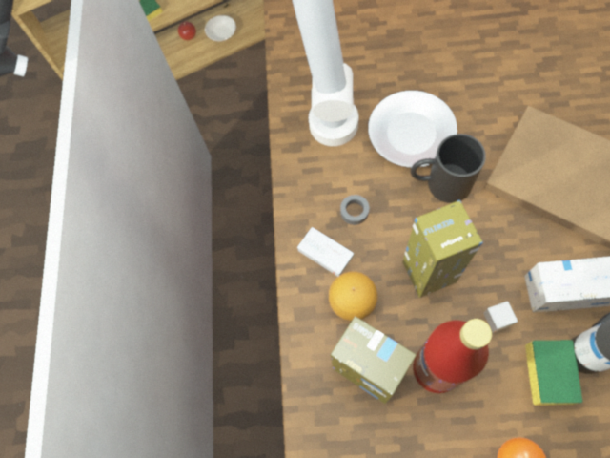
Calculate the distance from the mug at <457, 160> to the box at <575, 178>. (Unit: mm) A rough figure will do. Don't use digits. One hundred ninety-six millimetres.
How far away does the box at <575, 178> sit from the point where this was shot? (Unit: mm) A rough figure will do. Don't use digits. Nine hundred eighty-one millimetres.
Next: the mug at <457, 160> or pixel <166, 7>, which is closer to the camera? The mug at <457, 160>.
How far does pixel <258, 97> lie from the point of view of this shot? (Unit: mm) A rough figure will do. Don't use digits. Two thousand one hundred seventy-three millimetres.
